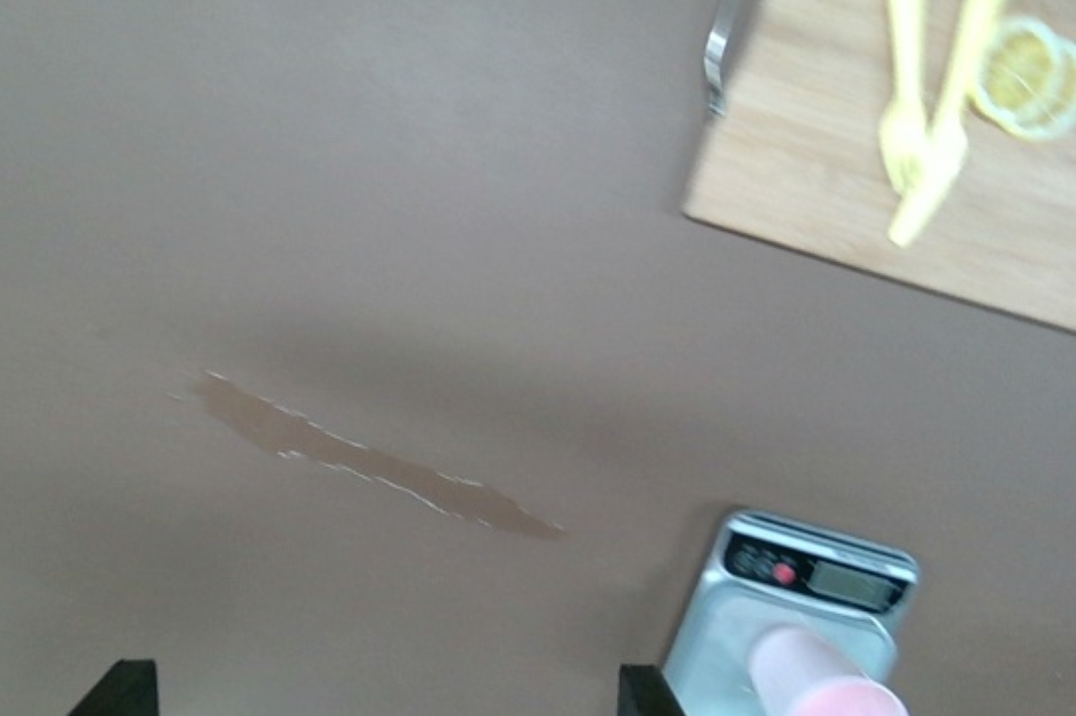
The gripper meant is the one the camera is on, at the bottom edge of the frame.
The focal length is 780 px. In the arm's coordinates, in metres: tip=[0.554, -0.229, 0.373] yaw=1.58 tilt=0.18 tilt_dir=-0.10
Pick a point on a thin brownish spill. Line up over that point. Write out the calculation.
Thin brownish spill: pixel (276, 429)
Spot straight below the gripper: (436, 330)
Offset right in the image ≈ -0.114 m
Offset up in the image ≈ -0.069 m
Image right, in the arm's axes = (cos(yaw), sin(yaw)) = (cos(1.58), sin(1.58)) = (-0.009, 1.000)
Image up, in the arm's axes = (-sin(yaw), cos(yaw)) = (-1.000, -0.009)
Move = offset right · image right + offset up · image up = -0.114 · (-0.009, 1.000) + (-0.069) · (-1.000, -0.009) = (0.070, -0.113) m
Target = tip + move = (0.554, -0.229) + (0.070, -0.113) = (0.624, -0.342) m
Distance to move = √(0.070² + (-0.113)²) = 0.133 m
Already lined up (within 0.02 m)? 0.133 ≥ 0.02, so no
